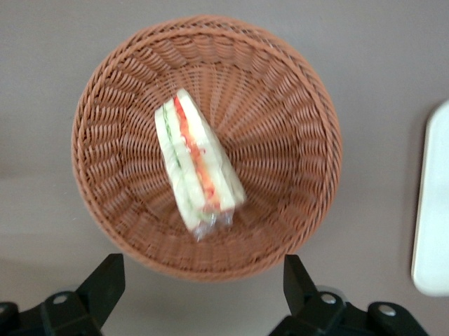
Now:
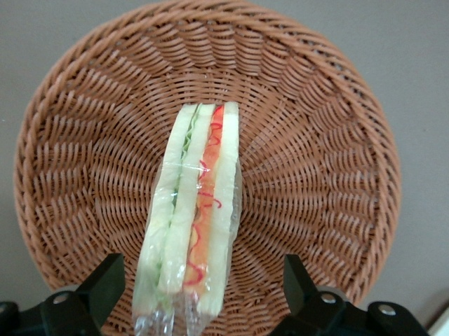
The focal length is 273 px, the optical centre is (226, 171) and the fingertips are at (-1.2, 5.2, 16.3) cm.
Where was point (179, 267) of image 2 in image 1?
[197, 191]
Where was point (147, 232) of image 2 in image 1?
[173, 188]
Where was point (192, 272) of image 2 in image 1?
[207, 192]
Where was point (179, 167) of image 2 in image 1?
[171, 146]
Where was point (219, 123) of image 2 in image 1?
[180, 107]
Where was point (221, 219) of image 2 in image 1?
[209, 157]
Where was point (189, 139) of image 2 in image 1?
[169, 127]
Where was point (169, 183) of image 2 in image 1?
[171, 157]
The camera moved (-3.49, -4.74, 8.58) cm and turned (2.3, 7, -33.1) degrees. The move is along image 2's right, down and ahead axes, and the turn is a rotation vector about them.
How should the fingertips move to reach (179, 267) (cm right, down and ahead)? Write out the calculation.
Same point in image 1: (197, 191)
Lens distortion: small
With the camera's turn undone = (197, 191) rotated by (-2.3, -7, 33.1) degrees = (155, 173)
Shift in y = 173 - 267 = -94 px
Pixels from centre = 173 - 171 = 2 px
Depth = (focal length · move down - pixels from centre · move ahead) / shift = (273 · (-4.74) - 2 · 8.58) / (-94) = (-1294.02 - 17.16) / (-94) = -1311.18 / (-94) = 13.9 cm
Right of the camera = (x - centre x) · depth / focal length = (179 - 226) · 13.9 / 273 = -2.4 cm
Down from the camera = (y - centre y) · depth / focal length = (267 - 171) · 13.9 / 273 = 4.9 cm
From the fingertips = (right, down, depth) - fingertips = (-2.4, 4.9, 13.9) - (-1.2, 5.2, 16.3) = (-1.2, -0.3, -2.4) cm
Between the fingers? yes
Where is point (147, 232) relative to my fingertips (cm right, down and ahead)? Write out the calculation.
Same point in image 1: (173, 188)
Lens distortion: small
With the camera's turn undone = (173, 188) rotated by (-2.3, -7, 33.1) degrees = (135, 157)
Shift in y = 157 - 232 = -75 px
Pixels from centre = 157 - 171 = -14 px
Depth = (focal length · move down - pixels from centre · move ahead) / shift = (273 · (-4.74) - (-14) · 8.58) / (-75) = (-1294.02 - (-120.12)) / (-75) = -1173.9 / (-75) = 15.7 cm
Right of the camera = (x - centre x) · depth / focal length = (147 - 226) · 15.7 / 273 = -4.5 cm
Down from the camera = (y - centre y) · depth / focal length = (232 - 171) · 15.7 / 273 = 3.5 cm
From the fingertips = (right, down, depth) - fingertips = (-4.5, 3.5, 15.7) - (-1.2, 5.2, 16.3) = (-3.3, -1.7, -0.6) cm
Between the fingers? no
